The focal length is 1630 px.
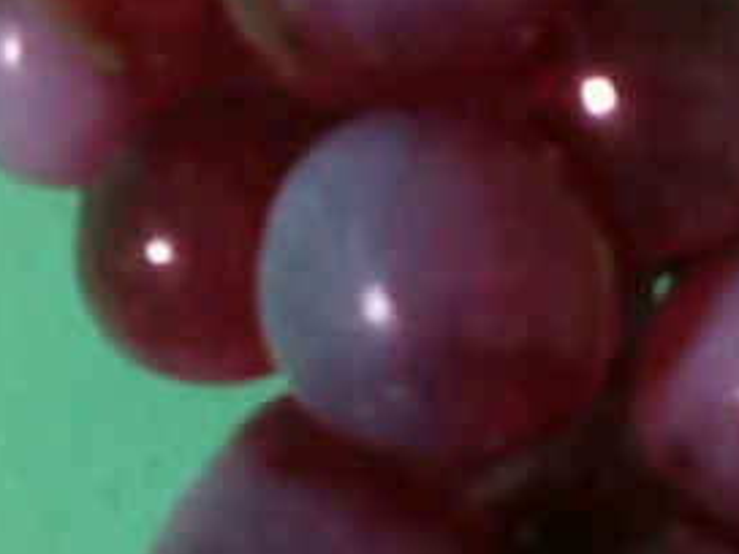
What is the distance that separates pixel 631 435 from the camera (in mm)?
93

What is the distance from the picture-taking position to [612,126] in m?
0.088

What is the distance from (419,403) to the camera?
3.16 inches

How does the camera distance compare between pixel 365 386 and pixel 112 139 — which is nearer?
pixel 365 386

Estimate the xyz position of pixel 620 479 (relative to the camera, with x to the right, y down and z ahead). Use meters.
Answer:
(0.014, 0.011, 0.092)

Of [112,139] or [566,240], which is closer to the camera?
[566,240]

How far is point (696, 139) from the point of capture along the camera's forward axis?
89 mm

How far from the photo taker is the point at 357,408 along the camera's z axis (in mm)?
82

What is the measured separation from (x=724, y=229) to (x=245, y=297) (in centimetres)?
2.8

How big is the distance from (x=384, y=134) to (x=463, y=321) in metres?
0.011

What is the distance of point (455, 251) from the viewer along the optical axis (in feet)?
0.261

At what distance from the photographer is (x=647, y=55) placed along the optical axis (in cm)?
8.8

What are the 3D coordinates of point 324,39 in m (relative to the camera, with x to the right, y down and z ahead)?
(-0.002, -0.012, 0.087)

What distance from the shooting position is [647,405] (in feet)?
0.297

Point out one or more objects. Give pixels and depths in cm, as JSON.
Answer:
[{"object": "grapes", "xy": [457, 329], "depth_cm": 7.9}]
